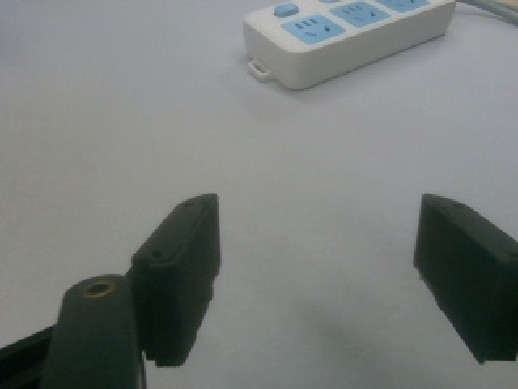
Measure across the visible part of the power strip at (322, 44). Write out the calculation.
Real size ≈ 13.4 cm
Edge pixels: (246, 44), (416, 44)
Size in the image = 416 - 246 = 170 px
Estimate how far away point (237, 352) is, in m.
0.133
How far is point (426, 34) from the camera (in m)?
0.279
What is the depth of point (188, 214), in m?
0.086
